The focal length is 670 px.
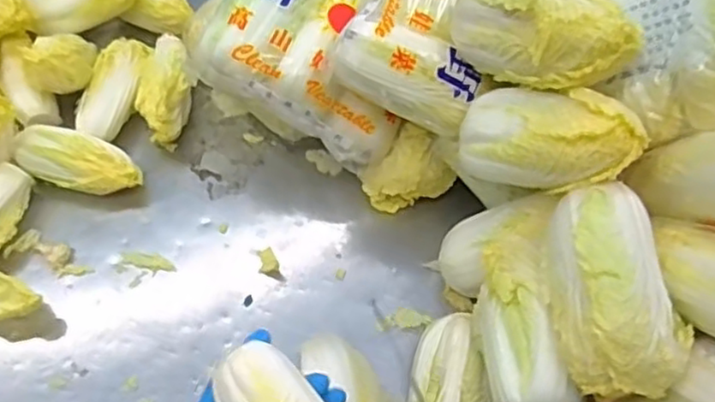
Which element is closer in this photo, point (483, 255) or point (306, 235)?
point (483, 255)

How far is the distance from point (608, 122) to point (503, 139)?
0.076 metres

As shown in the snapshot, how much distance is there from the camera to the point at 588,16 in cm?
44.6

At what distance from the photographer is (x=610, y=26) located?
44.3cm

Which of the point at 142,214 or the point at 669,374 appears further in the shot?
the point at 142,214

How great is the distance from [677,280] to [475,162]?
169mm

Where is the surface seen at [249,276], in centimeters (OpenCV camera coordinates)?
(-9.6, 6.9, 61.1)

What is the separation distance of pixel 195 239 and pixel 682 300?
0.417 meters

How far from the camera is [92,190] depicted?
0.642 meters

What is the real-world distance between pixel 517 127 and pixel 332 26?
0.193 metres

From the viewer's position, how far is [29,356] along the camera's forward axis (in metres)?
0.583

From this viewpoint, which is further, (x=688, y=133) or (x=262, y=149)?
(x=262, y=149)

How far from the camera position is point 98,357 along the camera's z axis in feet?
1.900

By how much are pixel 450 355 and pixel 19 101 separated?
1.589 feet

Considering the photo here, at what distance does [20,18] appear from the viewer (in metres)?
0.681

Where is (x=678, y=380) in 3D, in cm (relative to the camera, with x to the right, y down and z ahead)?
(20.0, 11.1, 39.9)

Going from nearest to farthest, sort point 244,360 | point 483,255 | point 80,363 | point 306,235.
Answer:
point 244,360
point 483,255
point 80,363
point 306,235

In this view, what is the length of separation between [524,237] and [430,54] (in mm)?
162

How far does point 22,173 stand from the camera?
2.098 ft

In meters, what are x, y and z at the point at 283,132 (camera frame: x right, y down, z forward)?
(-0.069, -0.064, 0.652)

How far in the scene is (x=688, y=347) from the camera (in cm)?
41.3

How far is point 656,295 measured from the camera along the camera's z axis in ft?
1.336

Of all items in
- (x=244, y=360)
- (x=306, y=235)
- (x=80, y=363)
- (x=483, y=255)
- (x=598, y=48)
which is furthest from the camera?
(x=306, y=235)
